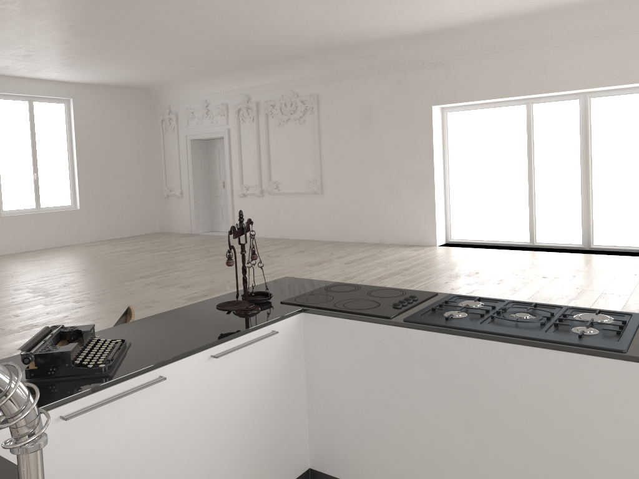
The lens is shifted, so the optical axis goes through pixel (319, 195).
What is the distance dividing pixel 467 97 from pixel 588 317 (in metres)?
7.95

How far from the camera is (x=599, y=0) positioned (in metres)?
8.06

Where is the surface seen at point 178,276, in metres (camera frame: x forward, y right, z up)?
(8.36, -2.13, -1.23)

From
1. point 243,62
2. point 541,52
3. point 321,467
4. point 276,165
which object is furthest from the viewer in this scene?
point 276,165

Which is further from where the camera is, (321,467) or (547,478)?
(321,467)

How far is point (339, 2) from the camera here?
7622mm

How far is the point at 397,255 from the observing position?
30.9 ft

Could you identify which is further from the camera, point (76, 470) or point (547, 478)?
point (547, 478)

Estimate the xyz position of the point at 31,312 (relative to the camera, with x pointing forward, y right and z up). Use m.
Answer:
(6.52, -3.40, -1.38)

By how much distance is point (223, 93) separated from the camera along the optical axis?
13219mm

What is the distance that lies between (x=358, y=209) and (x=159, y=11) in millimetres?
5454

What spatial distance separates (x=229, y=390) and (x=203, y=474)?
1.04 feet

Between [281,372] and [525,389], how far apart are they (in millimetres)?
1049

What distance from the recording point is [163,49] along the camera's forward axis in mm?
9997

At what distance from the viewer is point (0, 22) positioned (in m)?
7.86

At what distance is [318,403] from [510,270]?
578cm

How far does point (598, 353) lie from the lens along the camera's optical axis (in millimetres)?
1882

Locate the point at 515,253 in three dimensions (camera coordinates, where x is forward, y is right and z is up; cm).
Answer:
(909, 322, -96)

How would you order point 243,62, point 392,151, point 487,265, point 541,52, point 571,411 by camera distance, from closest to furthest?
point 571,411 < point 487,265 < point 541,52 < point 392,151 < point 243,62

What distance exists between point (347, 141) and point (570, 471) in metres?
9.52

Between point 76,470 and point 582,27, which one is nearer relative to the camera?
point 76,470

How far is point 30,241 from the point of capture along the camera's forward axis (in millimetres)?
12240

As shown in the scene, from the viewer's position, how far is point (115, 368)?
190 cm
